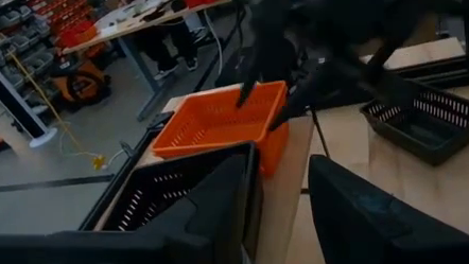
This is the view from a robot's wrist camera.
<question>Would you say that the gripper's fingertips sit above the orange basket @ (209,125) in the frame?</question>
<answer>No.</answer>
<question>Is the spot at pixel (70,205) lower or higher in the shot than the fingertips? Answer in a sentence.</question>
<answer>In the shot, the spot at pixel (70,205) appears lower than the fingertips.</answer>
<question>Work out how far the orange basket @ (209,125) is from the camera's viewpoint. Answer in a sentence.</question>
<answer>The camera is separated from the orange basket @ (209,125) by 49.1 centimetres.</answer>
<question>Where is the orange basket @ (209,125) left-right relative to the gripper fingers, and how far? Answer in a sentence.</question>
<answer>The lateral move that lines the hand up with the orange basket @ (209,125) is 7.0 centimetres left.</answer>
